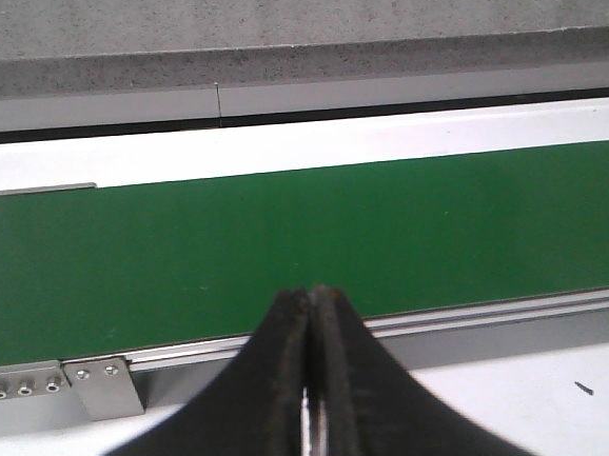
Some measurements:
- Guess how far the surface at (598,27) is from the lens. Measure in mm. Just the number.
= 555
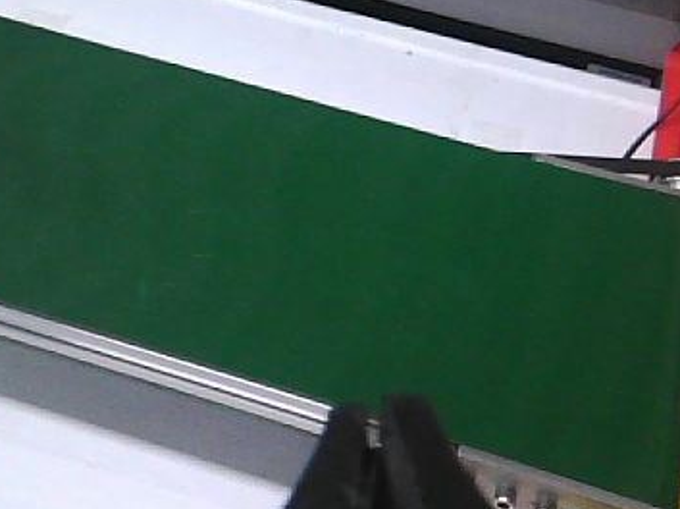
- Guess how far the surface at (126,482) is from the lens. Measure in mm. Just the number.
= 385
